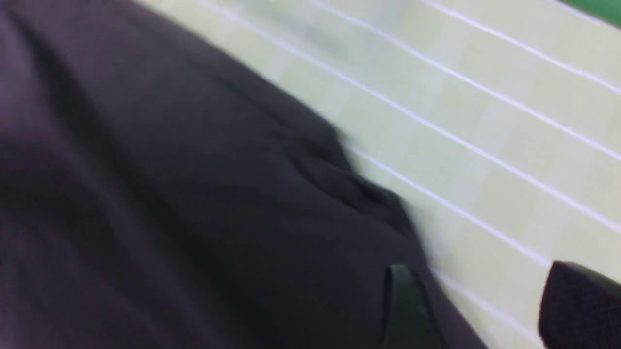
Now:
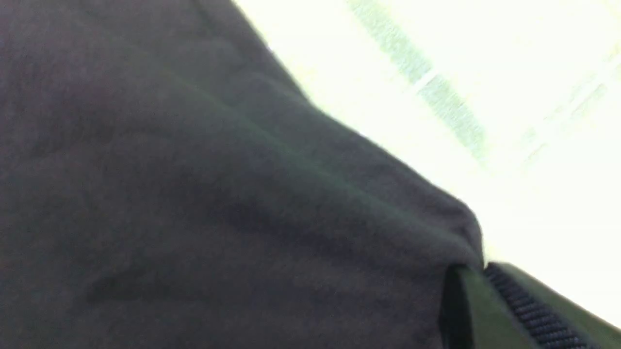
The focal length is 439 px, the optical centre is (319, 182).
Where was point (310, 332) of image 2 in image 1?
[263, 161]
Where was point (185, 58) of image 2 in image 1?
[170, 55]
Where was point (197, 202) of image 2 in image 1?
[193, 119]
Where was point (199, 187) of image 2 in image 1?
[192, 111]
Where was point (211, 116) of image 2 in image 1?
[188, 76]
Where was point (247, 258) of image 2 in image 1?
[224, 137]
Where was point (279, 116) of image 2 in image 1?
[221, 65]
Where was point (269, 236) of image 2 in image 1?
[231, 123]
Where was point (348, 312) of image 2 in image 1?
[278, 145]
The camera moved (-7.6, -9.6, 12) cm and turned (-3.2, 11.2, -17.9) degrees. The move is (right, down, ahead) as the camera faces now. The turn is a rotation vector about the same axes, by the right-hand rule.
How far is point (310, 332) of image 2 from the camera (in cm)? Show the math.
In image 1: (263, 161)
Lens distortion: small
With the camera's turn undone = (263, 161) rotated by (3.2, -11.2, 17.9) degrees = (187, 104)
Disparity in y = 104 - 332 = -228 px
Pixels from centre = 104 - 182 = -78 px
Depth = (focal length · move down - pixels from centre · move ahead) / disparity = (439 · (-9.6) - (-78) · 12) / (-228) = (-4214.4 - (-936)) / (-228) = -3278.4 / (-228) = 14.4 cm
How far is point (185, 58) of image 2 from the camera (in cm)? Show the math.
In image 1: (170, 55)
Lens distortion: small
With the camera's turn undone = (170, 55) rotated by (3.2, -11.2, 17.9) degrees = (120, -42)
Disparity in y = -42 - 58 = -100 px
Pixels from centre = -42 - 182 = -224 px
Depth = (focal length · move down - pixels from centre · move ahead) / disparity = (439 · (-9.6) - (-224) · 12) / (-100) = (-4214.4 - (-2688)) / (-100) = -1526.4 / (-100) = 15.3 cm
